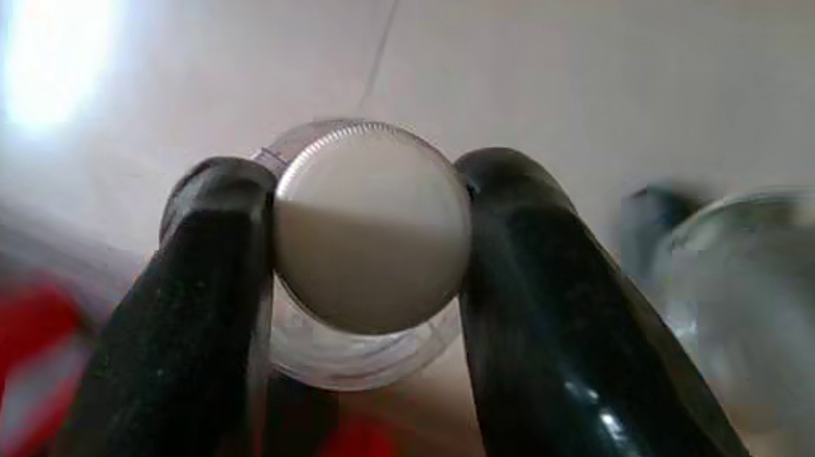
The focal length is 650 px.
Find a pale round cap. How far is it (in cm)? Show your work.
Pixel: (371, 204)
Edges: (372, 124), (372, 332)
Apparent span = 332 - 124 = 208 px
Physical span ≈ 2.7 cm
Depth = focal length × physical span / apparent span = 650 × 2.7 / 208 = 8.4 cm
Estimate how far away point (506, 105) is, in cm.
62.6
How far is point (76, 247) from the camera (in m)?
0.834
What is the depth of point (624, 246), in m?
0.605
